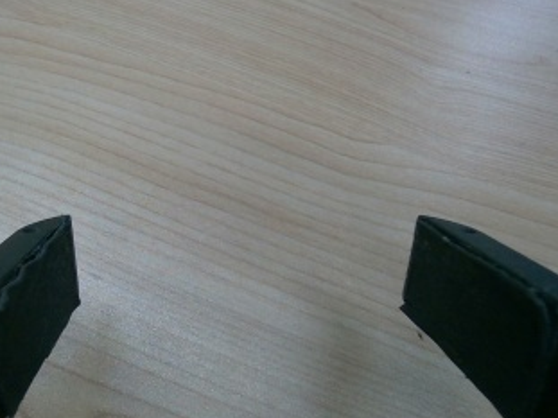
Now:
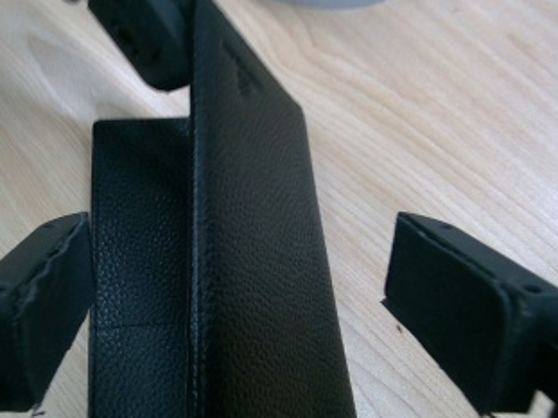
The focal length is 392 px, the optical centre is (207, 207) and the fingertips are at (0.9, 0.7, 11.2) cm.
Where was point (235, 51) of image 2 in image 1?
out of view
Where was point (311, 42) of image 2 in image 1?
out of view
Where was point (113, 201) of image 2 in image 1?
out of view
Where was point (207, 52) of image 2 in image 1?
out of view
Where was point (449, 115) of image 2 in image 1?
[98, 26]
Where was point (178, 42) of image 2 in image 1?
out of view
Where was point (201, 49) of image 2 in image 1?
out of view
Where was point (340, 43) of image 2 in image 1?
out of view
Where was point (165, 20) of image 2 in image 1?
out of view
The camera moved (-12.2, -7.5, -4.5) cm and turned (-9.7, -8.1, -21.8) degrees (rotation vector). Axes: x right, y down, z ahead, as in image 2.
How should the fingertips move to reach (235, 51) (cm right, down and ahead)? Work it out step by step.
Match in image 1: out of view, so can't triangulate
Estimated depth ≈ 14.4 cm
Right of the camera = (x - centre x) × depth / focal length = (235 - 207) × 14.4 / 392 = 1.0 cm
Down from the camera = (y - centre y) × depth / focal length = (51 - 207) × 14.4 / 392 = -5.7 cm
From the fingertips = (right, down, depth) - fingertips = (1.0, -5.7, 14.4) - (0.9, 0.7, 11.2) = (0.1, -6.4, 3.2) cm
Would closing now pinch that exact spot? no
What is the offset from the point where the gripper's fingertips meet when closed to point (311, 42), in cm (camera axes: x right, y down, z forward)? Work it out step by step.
Match in image 1: out of view, so can't triangulate
Estimated depth ≈ 22.8 cm
Right of the camera = (x - centre x) × depth / focal length = (311 - 207) × 22.8 / 392 = 6.0 cm
Down from the camera = (y - centre y) × depth / focal length = (42 - 207) × 22.8 / 392 = -9.6 cm
From the fingertips = (right, down, depth) - fingertips = (6.0, -9.6, 22.8) - (0.9, 0.7, 11.2) = (5.1, -10.3, 11.6) cm
Would closing now pinch that exact spot? no
